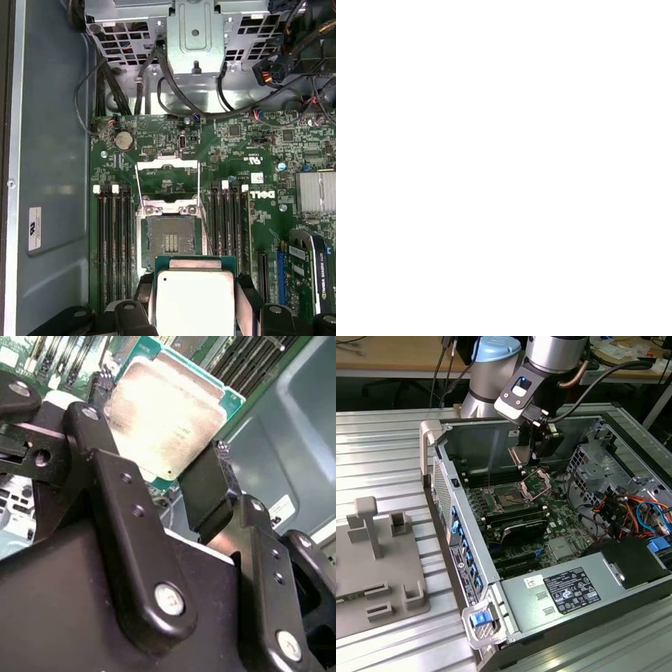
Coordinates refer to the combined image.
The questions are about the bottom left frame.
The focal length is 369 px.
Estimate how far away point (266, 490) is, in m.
0.246
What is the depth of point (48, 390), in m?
0.292
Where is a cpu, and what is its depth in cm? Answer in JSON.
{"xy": [170, 406], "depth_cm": 14.1}
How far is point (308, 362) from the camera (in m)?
0.264
